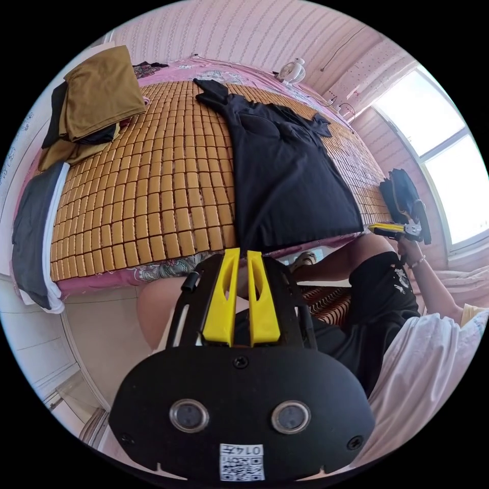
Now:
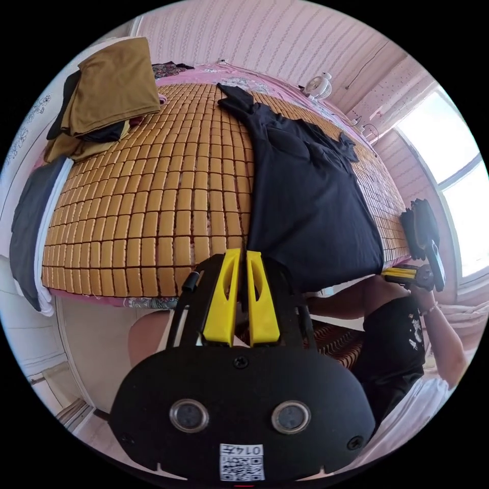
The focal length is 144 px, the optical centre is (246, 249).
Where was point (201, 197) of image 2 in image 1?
[192, 178]
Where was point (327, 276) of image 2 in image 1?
[304, 234]
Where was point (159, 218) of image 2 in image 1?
[160, 197]
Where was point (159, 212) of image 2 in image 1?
[159, 193]
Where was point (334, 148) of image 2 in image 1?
[304, 125]
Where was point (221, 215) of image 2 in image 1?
[210, 190]
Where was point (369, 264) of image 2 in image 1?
[346, 225]
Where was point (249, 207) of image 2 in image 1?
[232, 182]
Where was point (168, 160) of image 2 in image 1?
[161, 152]
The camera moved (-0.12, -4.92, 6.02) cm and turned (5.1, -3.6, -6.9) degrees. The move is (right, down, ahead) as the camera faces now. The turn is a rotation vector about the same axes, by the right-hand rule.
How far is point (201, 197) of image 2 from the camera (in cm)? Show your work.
Same point in image 1: (192, 178)
Lens distortion: too large to triangulate
Estimated depth ≈ 23.8 cm
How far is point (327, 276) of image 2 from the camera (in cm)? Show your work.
Same point in image 1: (304, 234)
Lens distortion: too large to triangulate
Estimated depth ≈ 26.9 cm
